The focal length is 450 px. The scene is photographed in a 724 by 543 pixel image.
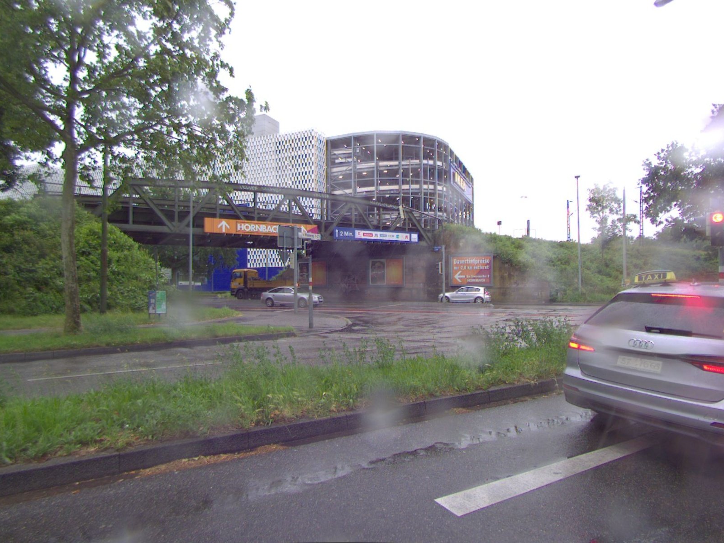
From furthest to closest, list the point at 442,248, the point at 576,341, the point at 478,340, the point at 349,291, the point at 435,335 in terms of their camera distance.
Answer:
the point at 349,291, the point at 442,248, the point at 435,335, the point at 478,340, the point at 576,341

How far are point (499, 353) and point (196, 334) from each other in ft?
26.8

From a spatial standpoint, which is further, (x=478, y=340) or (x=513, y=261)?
(x=513, y=261)

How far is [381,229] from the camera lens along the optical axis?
39.8 metres

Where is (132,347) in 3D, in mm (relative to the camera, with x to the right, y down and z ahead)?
(-5609, 1783, 10664)

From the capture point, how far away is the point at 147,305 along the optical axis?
17.6 meters

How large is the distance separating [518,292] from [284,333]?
99.1 ft

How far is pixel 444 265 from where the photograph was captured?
4202 cm

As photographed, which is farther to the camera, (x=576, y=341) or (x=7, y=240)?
(x=7, y=240)

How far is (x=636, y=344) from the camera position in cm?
390

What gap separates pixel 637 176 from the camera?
58.2 m

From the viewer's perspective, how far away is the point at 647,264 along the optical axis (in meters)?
53.5

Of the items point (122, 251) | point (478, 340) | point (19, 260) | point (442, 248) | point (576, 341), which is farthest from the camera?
point (442, 248)

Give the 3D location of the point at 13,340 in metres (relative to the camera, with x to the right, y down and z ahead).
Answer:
(-7.93, 1.50, 9.85)

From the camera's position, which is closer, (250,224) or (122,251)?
(122,251)

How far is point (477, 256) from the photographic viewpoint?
133ft

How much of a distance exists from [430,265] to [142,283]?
26801 millimetres

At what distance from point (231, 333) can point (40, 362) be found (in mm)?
4481

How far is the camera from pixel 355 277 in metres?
45.6

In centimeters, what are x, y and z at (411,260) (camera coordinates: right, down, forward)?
(472, -100, 4326)

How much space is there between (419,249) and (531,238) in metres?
13.4

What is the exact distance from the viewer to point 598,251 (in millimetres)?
48731

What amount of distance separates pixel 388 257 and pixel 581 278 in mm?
17176
